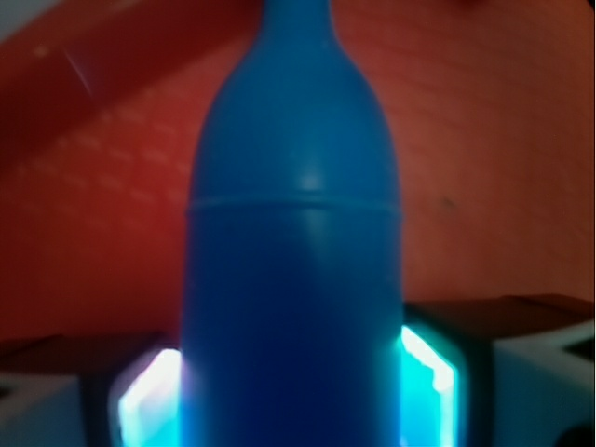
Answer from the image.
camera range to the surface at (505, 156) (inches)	4
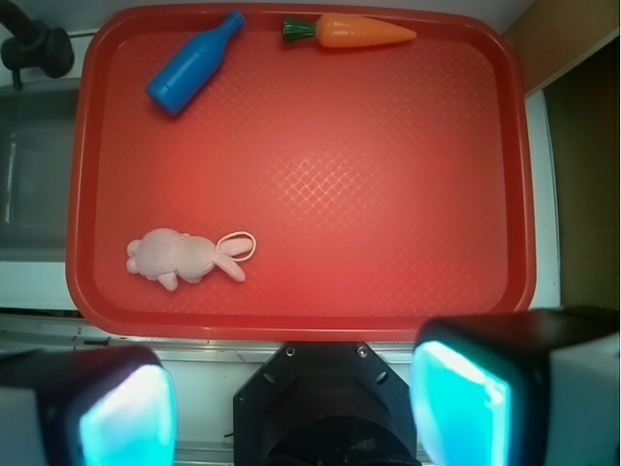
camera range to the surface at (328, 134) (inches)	12
